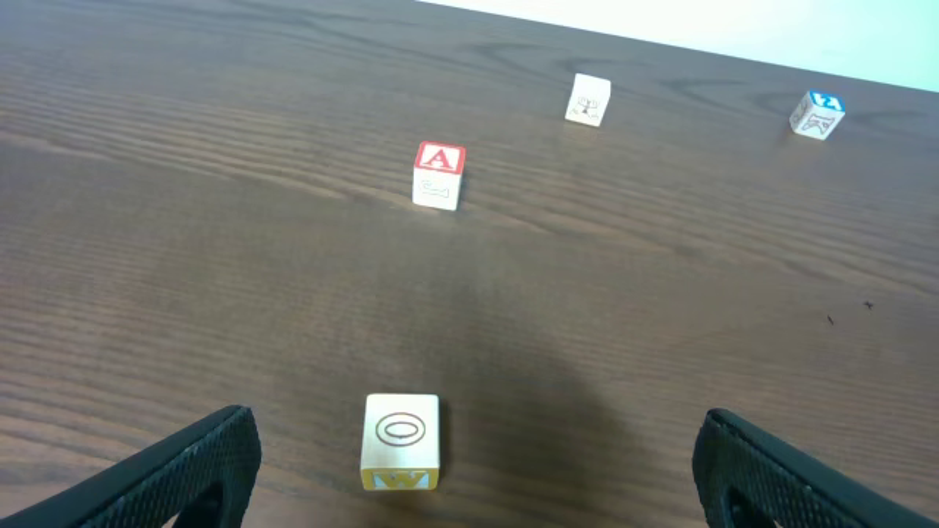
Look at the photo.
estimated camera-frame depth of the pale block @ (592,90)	0.39 metres
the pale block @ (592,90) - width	0.03 metres
